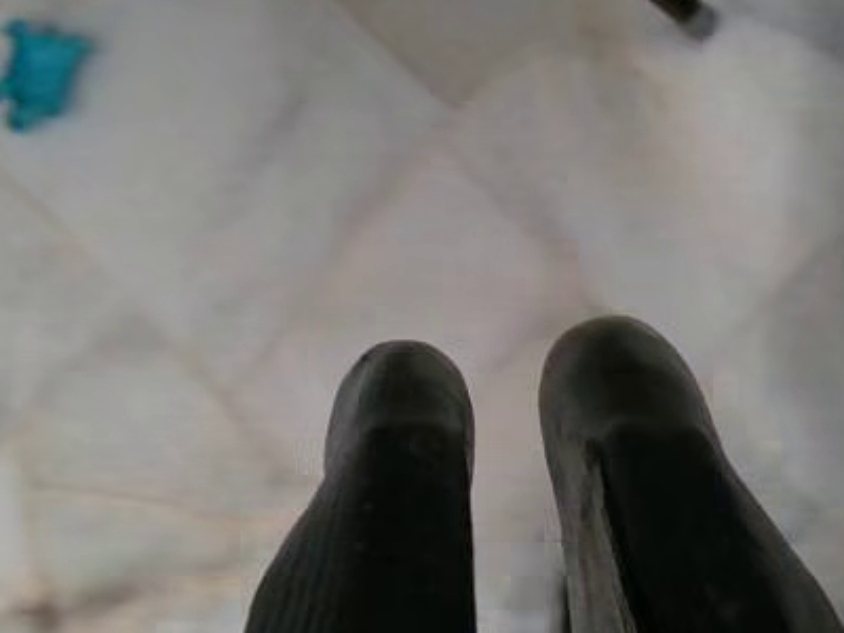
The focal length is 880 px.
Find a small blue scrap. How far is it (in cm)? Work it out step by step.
Location: (39, 68)
Edge pixels: (17, 131), (52, 26)
Size in the image = sqrt((52 - 17)^2 + (131 - 26)^2) = 111 px
Actual size: about 10.1 cm
Distance = focal length * actual size / size in the image = 880 * 10.1 / 111 = 80.1 cm
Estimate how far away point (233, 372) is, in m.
0.691
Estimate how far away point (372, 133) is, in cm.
70.9
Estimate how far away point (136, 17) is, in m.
0.771
